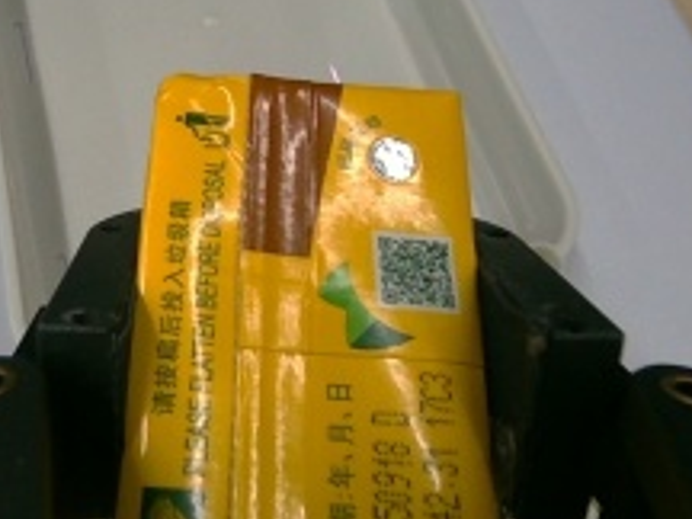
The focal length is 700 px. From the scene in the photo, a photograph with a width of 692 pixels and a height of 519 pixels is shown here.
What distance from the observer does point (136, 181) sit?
0.911ft

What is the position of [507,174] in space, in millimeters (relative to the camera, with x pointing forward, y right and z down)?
(301, 65, -36)

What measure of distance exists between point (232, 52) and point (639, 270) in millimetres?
201

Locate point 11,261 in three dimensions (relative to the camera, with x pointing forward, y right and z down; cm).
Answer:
(22.4, -11.4, 0.1)

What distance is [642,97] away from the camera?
35.6cm

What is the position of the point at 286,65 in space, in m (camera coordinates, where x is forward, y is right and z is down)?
(0.312, -0.027, -0.088)

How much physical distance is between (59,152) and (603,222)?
0.780ft

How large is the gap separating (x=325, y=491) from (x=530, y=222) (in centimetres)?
24.1

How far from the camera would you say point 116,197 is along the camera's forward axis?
0.274 metres

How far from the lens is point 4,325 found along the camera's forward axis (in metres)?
0.249

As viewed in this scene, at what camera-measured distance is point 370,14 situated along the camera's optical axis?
33.1cm

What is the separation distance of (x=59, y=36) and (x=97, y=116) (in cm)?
4.7

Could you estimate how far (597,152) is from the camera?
339 millimetres

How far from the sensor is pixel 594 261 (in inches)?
12.57

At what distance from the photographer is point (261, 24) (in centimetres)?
31.8

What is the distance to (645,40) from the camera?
0.369 m

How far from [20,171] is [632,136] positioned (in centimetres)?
27.5
